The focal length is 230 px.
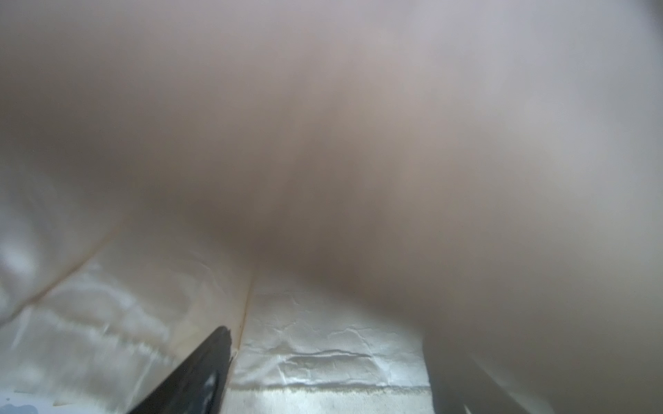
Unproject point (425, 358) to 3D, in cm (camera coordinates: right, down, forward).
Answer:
(6.7, 9.7, 15.8)

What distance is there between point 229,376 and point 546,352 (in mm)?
197

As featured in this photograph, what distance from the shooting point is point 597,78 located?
146mm

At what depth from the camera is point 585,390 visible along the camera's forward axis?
12.1 centimetres

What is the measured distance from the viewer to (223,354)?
0.304 feet

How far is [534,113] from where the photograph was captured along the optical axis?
0.514ft

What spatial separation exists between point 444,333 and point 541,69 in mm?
179

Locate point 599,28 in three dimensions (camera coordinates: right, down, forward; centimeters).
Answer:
(17.6, -10.7, 14.9)

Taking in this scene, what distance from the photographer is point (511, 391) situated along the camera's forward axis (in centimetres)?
13.7

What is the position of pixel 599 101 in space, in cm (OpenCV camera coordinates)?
(16.8, -6.0, 14.3)

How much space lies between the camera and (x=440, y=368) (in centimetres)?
8.2

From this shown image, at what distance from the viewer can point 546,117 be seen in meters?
0.154

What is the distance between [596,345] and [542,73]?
0.511 ft

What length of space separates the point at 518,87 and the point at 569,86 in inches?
1.07

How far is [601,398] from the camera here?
117mm

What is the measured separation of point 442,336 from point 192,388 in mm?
149

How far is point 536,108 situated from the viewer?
157 mm
